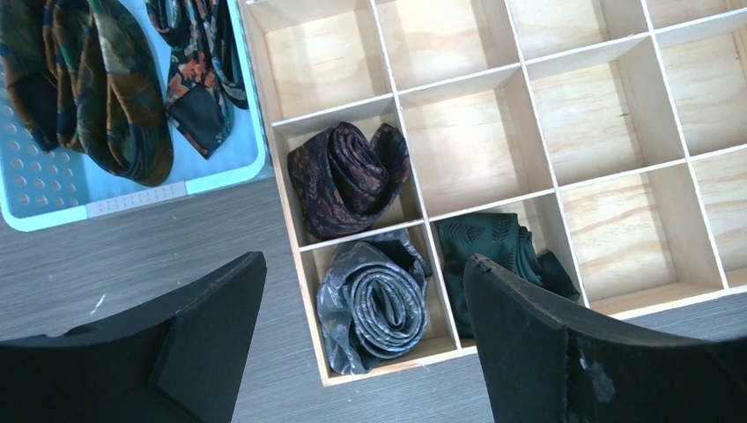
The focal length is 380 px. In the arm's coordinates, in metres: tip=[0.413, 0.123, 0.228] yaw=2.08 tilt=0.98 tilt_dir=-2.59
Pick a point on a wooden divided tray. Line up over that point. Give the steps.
Wooden divided tray: pixel (564, 105)
Spot straight below the gripper: (374, 258)
Gap right in the picture ≈ 0.173 m
Gap up in the picture ≈ 0.140 m
Picture right, in the arm's axes = (cos(yaw), sin(yaw)) = (cos(2.08), sin(2.08)) = (-0.487, 0.873)
Picture up, in the arm's axes = (-sin(yaw), cos(yaw)) = (-0.873, -0.487)
Move = gap right · picture right + gap up · picture up = 0.173 · (-0.487, 0.873) + 0.140 · (-0.873, -0.487) = (-0.206, 0.083) m
Target = tip + move = (0.413, 0.123) + (-0.206, 0.083) = (0.207, 0.206) m
Length of the move = √((-0.206)² + 0.083²) = 0.222 m
Already lined up (within 0.02 m)? 0.222 ≥ 0.02, so no
